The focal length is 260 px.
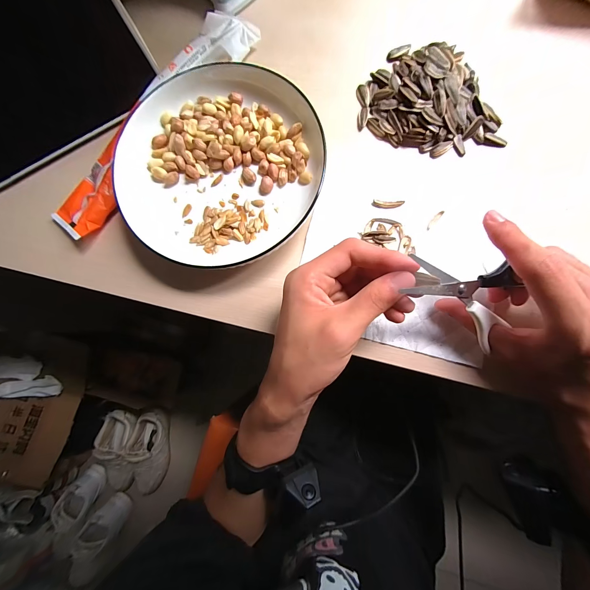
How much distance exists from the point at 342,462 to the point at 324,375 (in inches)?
11.31

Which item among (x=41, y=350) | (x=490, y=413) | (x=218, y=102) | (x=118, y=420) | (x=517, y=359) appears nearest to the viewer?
(x=517, y=359)

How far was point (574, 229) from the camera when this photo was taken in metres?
0.238

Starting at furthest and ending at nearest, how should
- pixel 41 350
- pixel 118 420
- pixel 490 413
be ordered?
pixel 118 420
pixel 41 350
pixel 490 413

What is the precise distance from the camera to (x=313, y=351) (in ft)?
0.544

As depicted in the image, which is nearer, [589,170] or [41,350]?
[589,170]

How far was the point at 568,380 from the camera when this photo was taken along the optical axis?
0.545 feet

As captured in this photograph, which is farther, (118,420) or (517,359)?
(118,420)

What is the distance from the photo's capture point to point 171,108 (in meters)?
0.247

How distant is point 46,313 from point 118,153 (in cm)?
77.1

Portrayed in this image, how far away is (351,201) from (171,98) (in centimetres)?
19.5

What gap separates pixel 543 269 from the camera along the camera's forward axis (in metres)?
0.150

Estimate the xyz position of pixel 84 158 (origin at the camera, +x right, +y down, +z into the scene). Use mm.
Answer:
(-225, -147, 279)

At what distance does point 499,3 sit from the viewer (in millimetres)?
252

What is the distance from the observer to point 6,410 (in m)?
0.783

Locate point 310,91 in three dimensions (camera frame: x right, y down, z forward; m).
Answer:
(0.015, -0.201, 0.258)

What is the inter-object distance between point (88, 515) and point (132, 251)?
3.789ft

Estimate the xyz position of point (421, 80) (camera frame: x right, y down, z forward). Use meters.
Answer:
(0.108, -0.184, 0.223)

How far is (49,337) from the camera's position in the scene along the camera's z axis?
30.93 inches

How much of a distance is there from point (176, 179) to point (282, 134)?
0.108m

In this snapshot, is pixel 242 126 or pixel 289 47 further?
pixel 289 47

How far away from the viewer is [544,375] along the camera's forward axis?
174 millimetres

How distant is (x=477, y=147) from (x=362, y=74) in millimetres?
131
